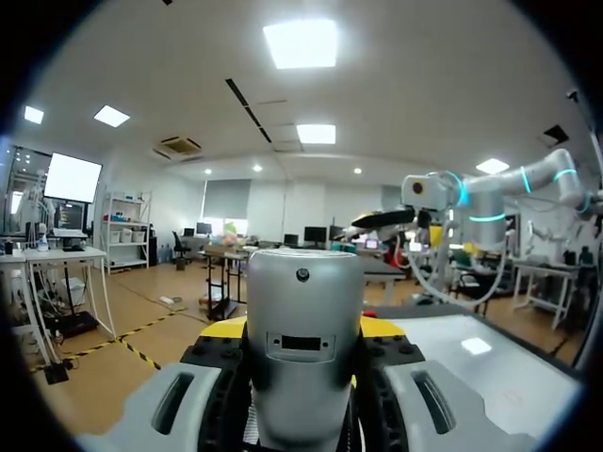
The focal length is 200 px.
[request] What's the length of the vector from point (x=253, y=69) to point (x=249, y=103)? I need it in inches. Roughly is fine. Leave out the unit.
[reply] 26
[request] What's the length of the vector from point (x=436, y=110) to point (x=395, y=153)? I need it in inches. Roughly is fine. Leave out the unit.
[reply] 59
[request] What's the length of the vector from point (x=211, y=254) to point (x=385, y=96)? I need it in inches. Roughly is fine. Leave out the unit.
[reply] 104
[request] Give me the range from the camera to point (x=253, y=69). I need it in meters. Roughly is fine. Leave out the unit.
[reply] 1.52
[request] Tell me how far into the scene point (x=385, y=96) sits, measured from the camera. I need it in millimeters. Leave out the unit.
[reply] 1837
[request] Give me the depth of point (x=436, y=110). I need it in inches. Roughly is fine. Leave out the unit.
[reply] 71
